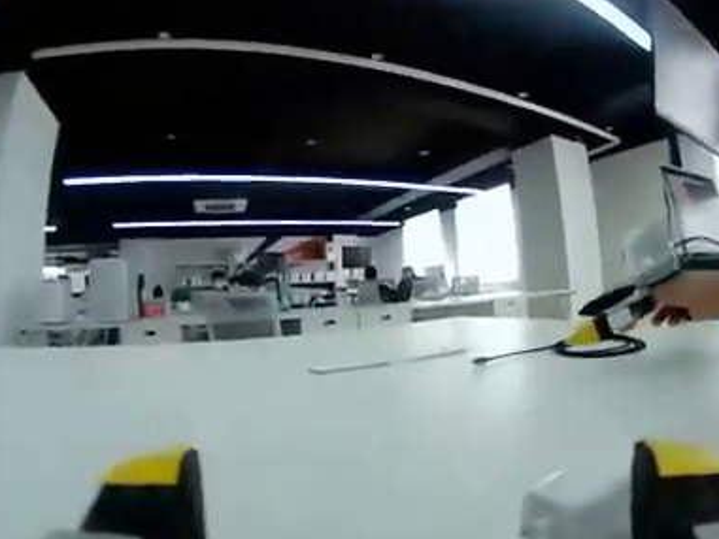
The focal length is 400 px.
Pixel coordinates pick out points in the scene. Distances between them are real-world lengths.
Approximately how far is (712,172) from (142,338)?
5.931 meters

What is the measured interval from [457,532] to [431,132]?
4.859 m

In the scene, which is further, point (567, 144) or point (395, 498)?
point (567, 144)

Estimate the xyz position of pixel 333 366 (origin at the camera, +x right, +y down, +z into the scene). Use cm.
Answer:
(-4.7, 16.4, 66.3)

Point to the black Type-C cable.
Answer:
(565,347)

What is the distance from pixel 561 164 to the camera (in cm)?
428.3

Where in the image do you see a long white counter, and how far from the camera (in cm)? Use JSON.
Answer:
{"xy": [365, 440], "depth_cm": 31.8}

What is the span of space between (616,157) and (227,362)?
5935mm

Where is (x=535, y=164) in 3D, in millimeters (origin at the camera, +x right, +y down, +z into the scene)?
(2209, -1348, 4598)

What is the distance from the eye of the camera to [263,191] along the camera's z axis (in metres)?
5.944

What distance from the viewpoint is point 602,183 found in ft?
16.552

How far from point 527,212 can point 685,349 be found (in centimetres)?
474.9

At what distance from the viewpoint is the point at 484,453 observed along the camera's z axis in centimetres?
26.1

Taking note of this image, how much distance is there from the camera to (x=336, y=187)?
19.739ft

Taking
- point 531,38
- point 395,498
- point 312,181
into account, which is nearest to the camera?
point 395,498

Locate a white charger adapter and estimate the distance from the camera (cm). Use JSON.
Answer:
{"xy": [567, 519], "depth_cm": 11.4}

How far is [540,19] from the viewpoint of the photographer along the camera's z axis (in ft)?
8.130

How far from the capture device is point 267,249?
6.375 m

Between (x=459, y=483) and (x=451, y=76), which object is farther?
(x=451, y=76)

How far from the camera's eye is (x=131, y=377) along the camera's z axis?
0.603 m
